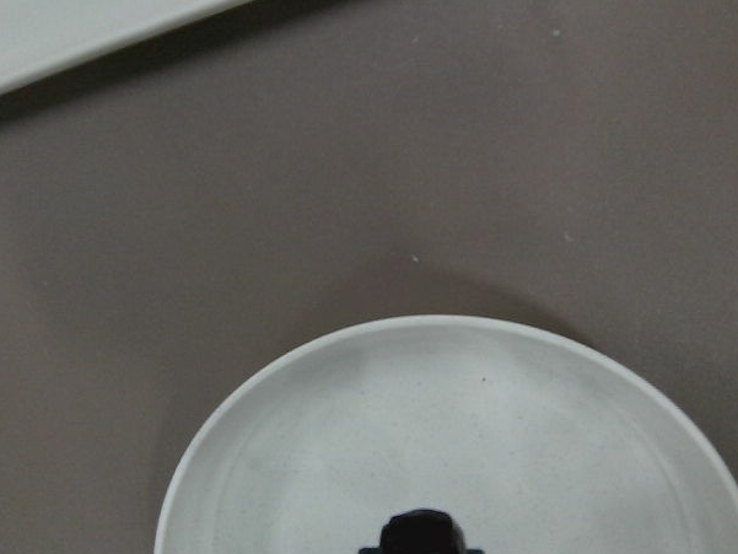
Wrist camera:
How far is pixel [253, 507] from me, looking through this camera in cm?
Pixel [253, 507] sits about 20.1 cm away.
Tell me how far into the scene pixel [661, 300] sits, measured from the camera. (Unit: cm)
Somewhere near 19.1 cm.
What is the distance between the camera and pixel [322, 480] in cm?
20.6 cm from the camera.
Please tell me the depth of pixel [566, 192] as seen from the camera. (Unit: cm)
19.0 cm from the camera.
